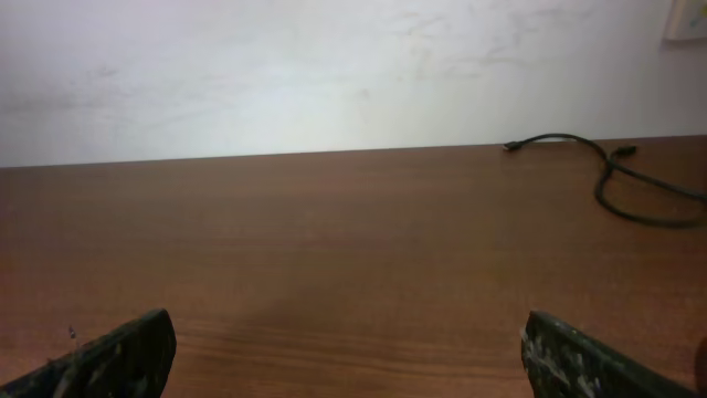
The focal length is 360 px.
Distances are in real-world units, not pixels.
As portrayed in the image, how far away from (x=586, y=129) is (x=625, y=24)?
151mm

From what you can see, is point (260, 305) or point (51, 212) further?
point (51, 212)

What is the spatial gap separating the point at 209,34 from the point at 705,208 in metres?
0.700

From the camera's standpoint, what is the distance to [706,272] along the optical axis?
31.6 cm

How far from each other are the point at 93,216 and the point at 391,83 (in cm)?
50.5

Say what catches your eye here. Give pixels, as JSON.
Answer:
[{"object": "cables", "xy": [600, 191]}]

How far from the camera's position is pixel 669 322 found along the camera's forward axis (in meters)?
0.278

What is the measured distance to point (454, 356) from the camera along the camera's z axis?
0.273m

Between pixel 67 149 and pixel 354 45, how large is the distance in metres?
0.639

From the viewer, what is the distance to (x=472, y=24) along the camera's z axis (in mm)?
512

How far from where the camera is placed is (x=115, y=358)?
72mm

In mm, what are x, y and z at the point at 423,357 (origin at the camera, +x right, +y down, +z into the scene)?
(57, 124, 276)

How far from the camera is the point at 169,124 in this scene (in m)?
0.672

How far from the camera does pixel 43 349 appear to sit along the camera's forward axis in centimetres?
32.8

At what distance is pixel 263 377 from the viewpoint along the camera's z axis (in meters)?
0.278

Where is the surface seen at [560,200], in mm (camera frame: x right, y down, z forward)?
(257, 3, 435)

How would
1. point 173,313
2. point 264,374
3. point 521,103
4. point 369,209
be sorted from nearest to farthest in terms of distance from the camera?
point 264,374, point 173,313, point 369,209, point 521,103

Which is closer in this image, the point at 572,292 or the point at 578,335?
the point at 578,335
